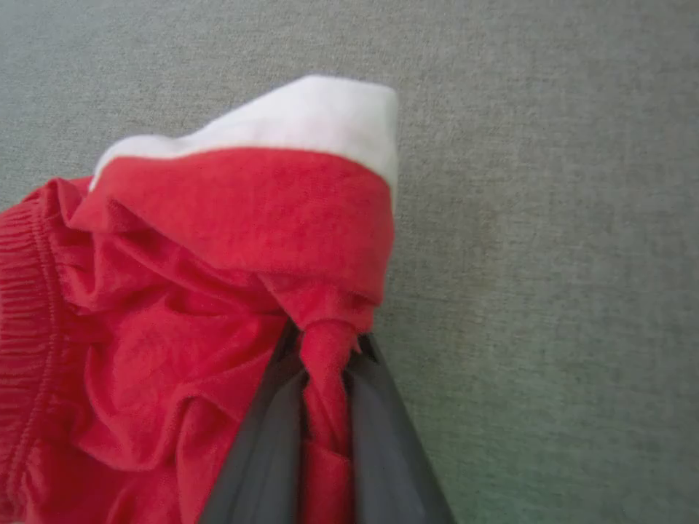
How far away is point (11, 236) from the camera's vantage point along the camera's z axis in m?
0.106

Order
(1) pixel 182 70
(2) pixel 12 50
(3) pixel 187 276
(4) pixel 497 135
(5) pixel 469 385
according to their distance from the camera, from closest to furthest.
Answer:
(3) pixel 187 276 → (5) pixel 469 385 → (4) pixel 497 135 → (1) pixel 182 70 → (2) pixel 12 50

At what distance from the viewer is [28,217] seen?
0.354 ft

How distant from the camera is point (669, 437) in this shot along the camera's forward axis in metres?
0.106

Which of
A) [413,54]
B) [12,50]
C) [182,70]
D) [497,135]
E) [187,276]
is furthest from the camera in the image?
[12,50]

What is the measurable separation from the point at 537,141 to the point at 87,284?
0.165m

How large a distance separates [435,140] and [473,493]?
4.89 inches

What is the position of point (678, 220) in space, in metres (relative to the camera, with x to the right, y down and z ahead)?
(0.110, -0.014, 0.124)

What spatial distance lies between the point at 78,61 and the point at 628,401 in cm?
31.7

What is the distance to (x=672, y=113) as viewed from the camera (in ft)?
0.450

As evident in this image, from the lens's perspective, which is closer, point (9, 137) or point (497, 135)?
point (497, 135)

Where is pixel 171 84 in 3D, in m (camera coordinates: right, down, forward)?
(-0.095, -0.094, 0.183)

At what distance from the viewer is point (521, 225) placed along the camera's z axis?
0.428 feet

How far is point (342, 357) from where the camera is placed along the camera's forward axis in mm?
76

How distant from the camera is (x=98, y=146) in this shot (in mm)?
175

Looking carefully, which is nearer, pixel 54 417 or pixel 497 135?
pixel 54 417

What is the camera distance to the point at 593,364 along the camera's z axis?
11.4 centimetres

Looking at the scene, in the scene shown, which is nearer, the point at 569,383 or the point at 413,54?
the point at 569,383

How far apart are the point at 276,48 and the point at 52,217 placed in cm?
13.4

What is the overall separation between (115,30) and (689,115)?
30.0 centimetres

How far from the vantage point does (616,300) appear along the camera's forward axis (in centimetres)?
11.9

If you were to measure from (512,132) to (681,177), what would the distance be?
58mm

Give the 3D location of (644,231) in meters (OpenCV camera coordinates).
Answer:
(0.098, -0.010, 0.124)
